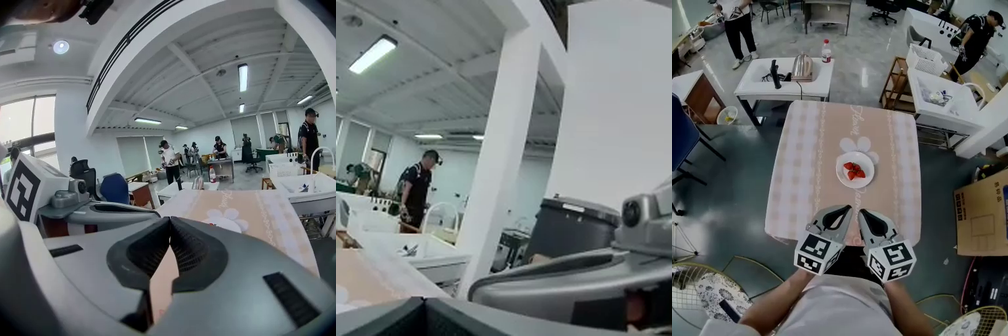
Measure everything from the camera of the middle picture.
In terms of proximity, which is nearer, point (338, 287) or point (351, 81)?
point (338, 287)

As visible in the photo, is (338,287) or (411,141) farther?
(411,141)

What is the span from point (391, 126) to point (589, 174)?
421.5 cm

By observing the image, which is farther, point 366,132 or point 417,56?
point 366,132

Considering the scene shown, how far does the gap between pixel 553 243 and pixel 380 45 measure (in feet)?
8.214

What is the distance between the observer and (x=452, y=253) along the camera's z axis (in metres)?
1.412

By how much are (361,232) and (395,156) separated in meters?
3.745

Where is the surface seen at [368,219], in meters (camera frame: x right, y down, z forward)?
(-0.941, 0.358, 1.199)

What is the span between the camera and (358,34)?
2088 mm

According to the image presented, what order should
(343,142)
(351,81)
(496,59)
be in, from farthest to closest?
(343,142)
(351,81)
(496,59)

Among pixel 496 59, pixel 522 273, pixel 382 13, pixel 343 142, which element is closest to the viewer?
pixel 522 273

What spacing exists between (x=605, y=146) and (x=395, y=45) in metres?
2.408

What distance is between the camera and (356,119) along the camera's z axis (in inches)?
157.96

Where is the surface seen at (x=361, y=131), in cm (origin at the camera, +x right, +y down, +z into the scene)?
(-328.0, -98.2, 407.7)

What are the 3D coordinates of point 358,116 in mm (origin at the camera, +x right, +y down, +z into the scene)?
(-3318, -1358, 4026)

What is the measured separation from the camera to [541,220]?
1.433 meters

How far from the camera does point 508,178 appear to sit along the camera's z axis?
1514 mm

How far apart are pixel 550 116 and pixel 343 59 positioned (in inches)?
146.29

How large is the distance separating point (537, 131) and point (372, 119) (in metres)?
3.810

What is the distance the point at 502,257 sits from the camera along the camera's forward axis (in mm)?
3291

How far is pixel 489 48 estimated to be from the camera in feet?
7.993

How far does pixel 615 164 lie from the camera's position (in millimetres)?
2098

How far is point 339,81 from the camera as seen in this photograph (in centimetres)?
318.9
